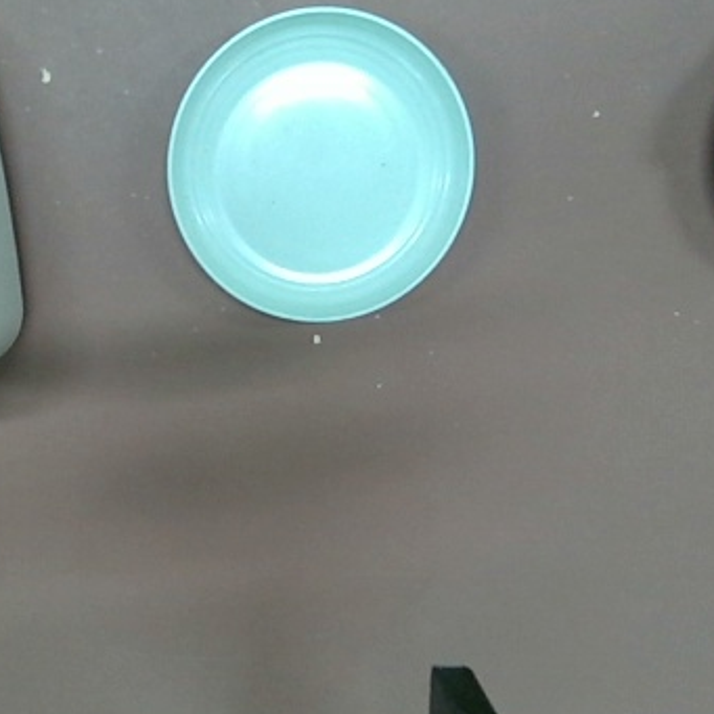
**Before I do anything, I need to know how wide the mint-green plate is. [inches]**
Around 7.8 in

